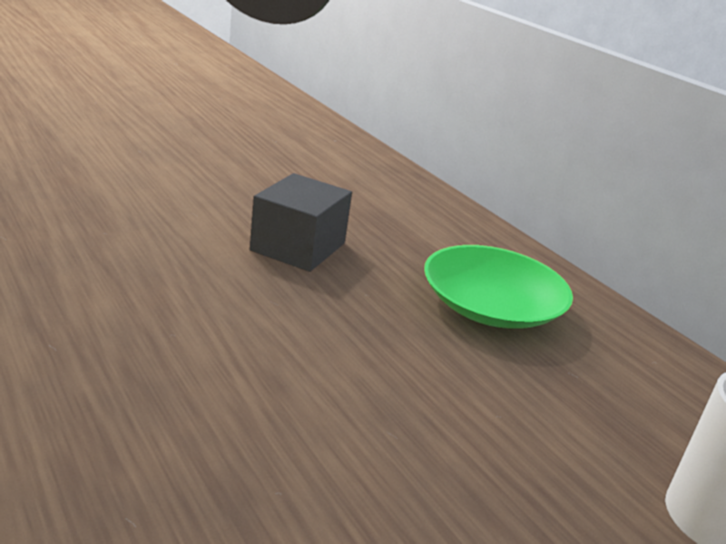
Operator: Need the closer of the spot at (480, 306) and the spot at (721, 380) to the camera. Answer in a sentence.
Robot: It's the spot at (721, 380).
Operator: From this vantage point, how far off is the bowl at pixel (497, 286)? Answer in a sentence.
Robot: It's about 0.705 m away.
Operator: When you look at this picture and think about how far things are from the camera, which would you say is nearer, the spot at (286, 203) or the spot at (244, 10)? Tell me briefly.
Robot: the spot at (244, 10)
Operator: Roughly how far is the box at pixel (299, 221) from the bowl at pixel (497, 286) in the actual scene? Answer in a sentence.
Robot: It comes to 0.194 m.
